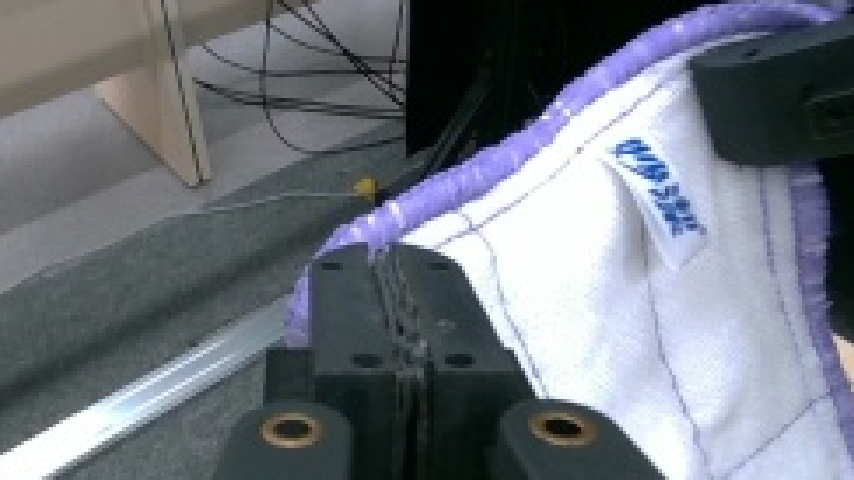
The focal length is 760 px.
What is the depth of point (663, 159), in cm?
12.4
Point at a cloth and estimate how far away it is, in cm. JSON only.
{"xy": [635, 247], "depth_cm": 12.1}
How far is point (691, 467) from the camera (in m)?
0.13
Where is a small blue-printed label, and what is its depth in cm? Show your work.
Position in the image: (635, 155)
Opposite edges: (625, 140), (692, 255)
Size in the image = √((692 − 625)² + (255 − 140)²) = 133 px
Real size ≈ 2.3 cm
Distance from the camera = focal length × real size ÷ size in the image = 760 × 2.3 ÷ 133 = 13.1 cm
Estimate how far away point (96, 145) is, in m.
1.93
